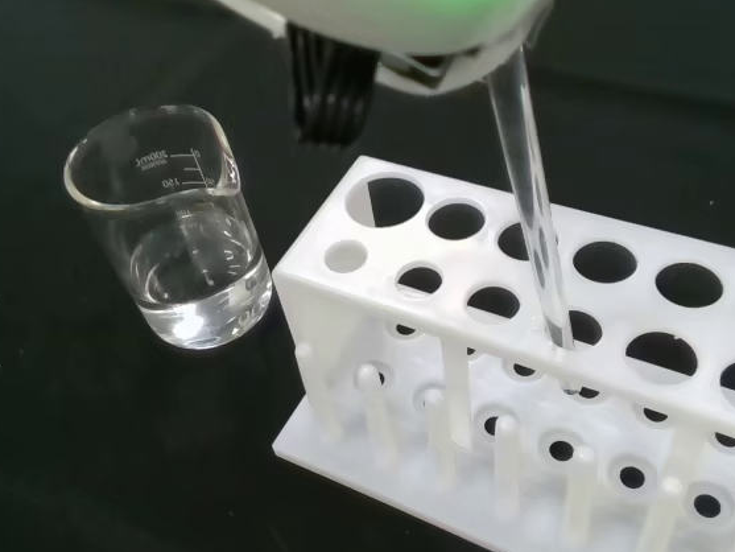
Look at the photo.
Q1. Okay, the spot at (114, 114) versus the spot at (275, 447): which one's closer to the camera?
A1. the spot at (275, 447)

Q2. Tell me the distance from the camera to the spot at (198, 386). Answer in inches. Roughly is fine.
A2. 15 inches

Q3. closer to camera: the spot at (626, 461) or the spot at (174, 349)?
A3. the spot at (626, 461)

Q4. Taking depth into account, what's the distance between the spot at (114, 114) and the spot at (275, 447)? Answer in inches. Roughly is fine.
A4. 11 inches

